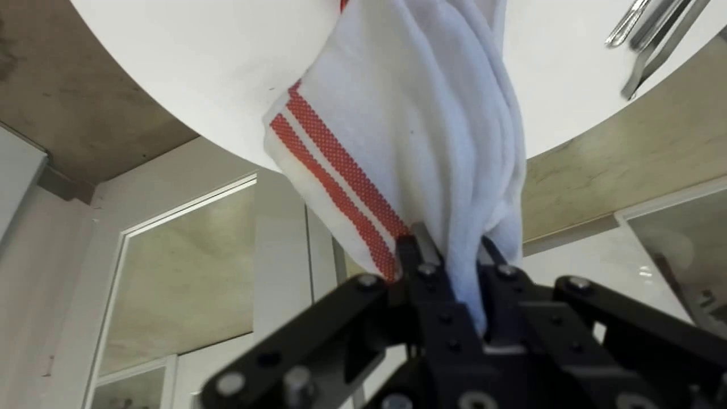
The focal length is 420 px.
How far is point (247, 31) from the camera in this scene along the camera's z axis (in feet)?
1.75

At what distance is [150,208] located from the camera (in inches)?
60.96

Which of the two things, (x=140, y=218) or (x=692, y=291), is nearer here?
(x=140, y=218)

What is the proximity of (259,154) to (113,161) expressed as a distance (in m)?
1.34

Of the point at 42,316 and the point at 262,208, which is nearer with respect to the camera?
the point at 262,208

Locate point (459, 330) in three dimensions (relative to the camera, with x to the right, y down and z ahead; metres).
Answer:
(0.022, 0.028, 0.094)

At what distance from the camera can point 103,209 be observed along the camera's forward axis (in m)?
1.70

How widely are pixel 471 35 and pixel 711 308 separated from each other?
243.5cm

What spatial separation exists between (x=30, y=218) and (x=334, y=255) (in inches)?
49.52

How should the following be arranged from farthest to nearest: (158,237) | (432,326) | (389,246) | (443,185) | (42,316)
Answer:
(158,237), (42,316), (389,246), (443,185), (432,326)

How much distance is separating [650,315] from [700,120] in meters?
2.20

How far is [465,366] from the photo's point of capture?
0.08m

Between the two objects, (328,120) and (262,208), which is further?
(262,208)

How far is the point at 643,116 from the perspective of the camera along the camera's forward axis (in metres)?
1.74

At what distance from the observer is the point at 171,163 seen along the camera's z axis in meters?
1.64

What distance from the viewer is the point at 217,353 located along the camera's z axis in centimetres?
293.7

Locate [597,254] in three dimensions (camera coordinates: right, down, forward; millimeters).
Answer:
(1222, 257, 2180)

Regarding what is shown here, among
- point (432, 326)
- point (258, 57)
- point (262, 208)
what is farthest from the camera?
point (262, 208)

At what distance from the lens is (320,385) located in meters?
0.09

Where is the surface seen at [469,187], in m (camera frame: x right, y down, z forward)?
(0.037, -0.006, 0.147)

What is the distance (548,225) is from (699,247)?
0.69 m

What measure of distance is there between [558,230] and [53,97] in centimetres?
242.9

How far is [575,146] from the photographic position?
183.8 centimetres
